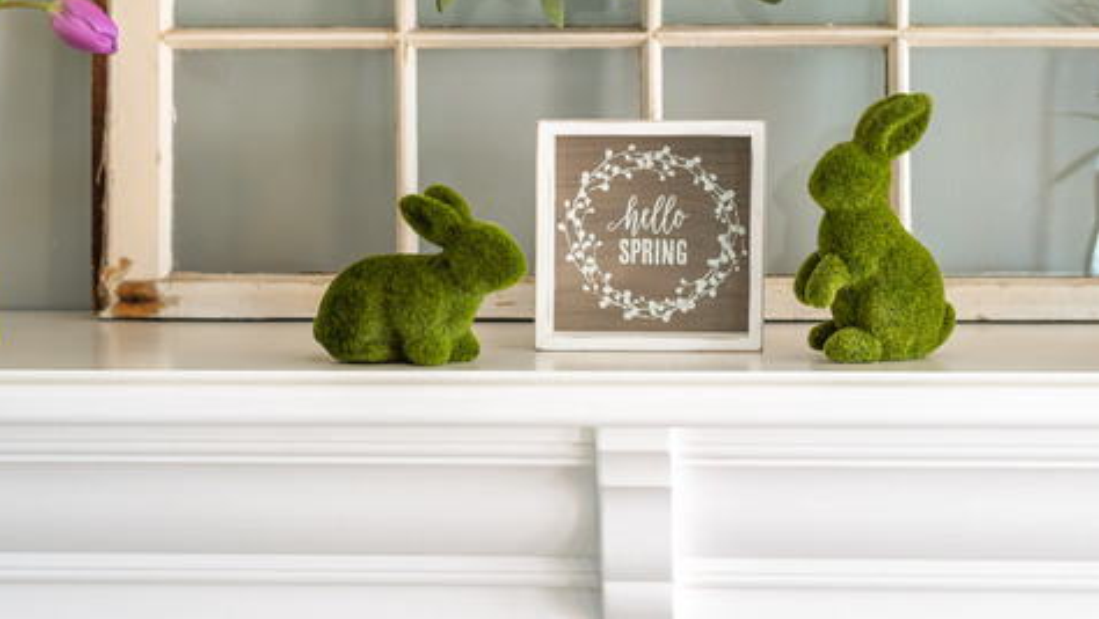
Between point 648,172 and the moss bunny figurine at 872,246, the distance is 14.8 centimeters.
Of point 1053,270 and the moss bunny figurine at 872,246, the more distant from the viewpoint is point 1053,270.
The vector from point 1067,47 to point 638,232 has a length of 34.8 centimeters.
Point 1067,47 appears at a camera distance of 131.3 centimeters.
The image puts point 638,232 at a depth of 117.1 centimeters.
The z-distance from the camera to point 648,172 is 117.6 centimeters.
